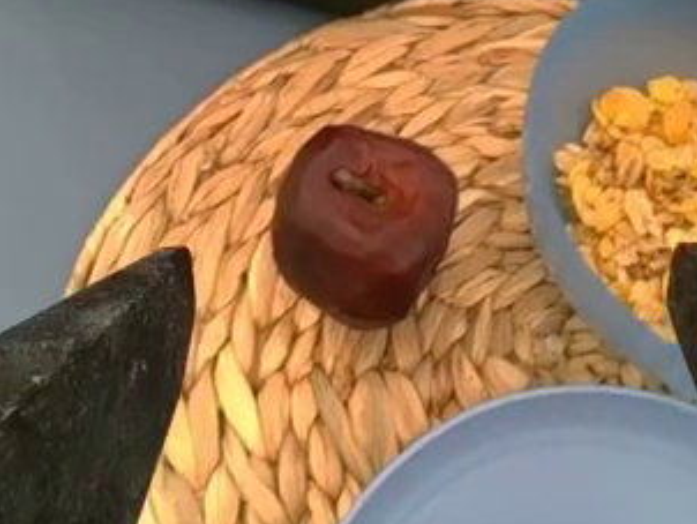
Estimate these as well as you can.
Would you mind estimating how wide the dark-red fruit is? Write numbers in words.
Two inches
